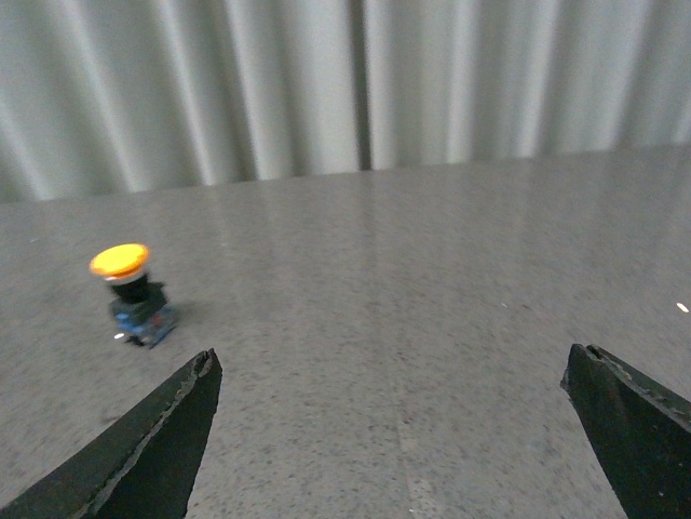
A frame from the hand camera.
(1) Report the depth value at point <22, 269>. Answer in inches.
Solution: 18.2 inches.
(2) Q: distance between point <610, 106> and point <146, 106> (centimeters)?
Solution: 68.7 centimeters.
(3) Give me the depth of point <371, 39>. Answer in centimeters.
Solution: 57.0 centimeters.
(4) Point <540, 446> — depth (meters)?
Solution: 0.250 meters.
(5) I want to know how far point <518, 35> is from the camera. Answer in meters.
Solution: 0.595 meters.
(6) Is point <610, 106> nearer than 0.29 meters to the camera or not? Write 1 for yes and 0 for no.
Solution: 0
